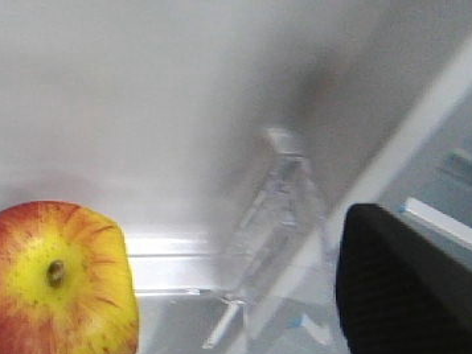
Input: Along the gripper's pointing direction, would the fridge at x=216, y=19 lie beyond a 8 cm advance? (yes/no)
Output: Yes.
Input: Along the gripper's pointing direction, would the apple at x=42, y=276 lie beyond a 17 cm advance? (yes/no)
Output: No.
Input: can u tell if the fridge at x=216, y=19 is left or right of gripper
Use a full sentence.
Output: The fridge at x=216, y=19 lies to the gripper's right.
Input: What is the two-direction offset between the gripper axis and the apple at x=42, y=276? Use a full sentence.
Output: Aligning the claw with the apple at x=42, y=276 in the tool frame takes 1.3 in to the left and 2.7 in down.
